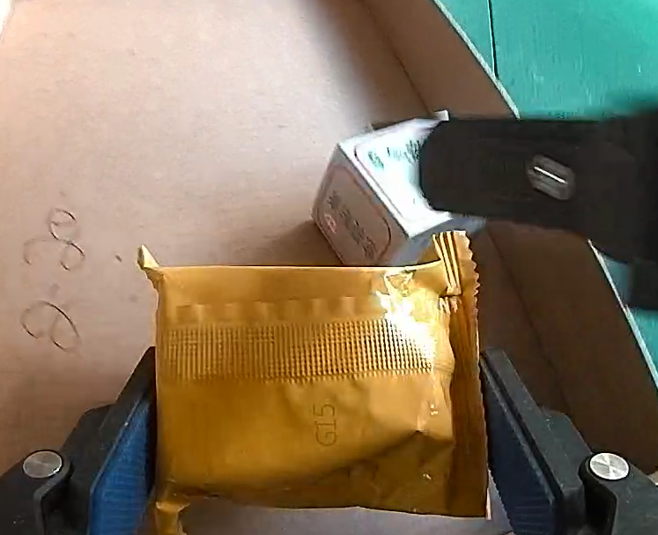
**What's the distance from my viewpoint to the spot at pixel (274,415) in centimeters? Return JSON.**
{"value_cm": 9.5}

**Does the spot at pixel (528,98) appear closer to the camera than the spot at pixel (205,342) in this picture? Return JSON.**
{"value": false}

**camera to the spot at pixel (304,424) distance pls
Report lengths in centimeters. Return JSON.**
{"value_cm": 9.5}

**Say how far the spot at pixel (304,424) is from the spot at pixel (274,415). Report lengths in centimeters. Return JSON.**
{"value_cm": 0.6}

